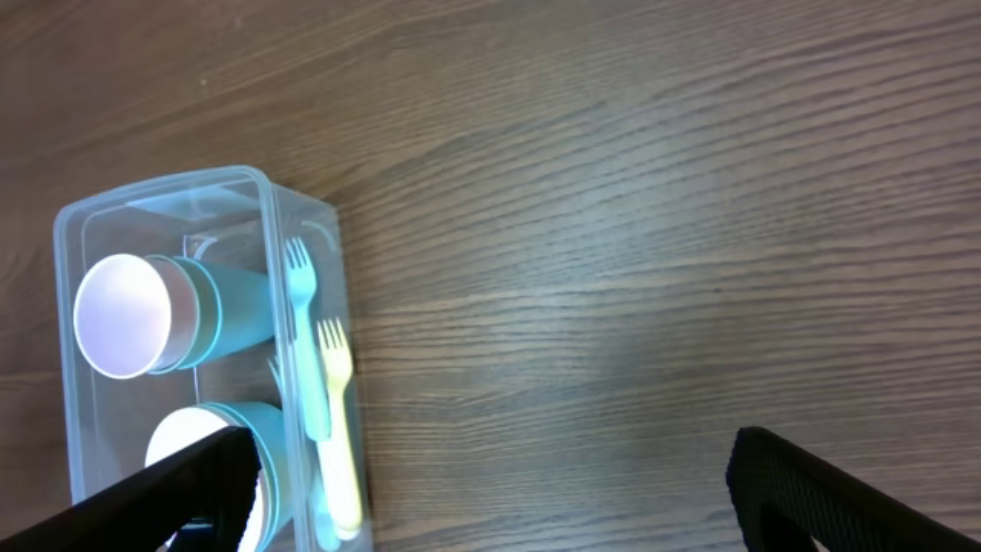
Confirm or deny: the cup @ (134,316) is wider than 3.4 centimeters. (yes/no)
Yes.
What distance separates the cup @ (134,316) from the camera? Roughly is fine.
Approximately 30 centimeters.
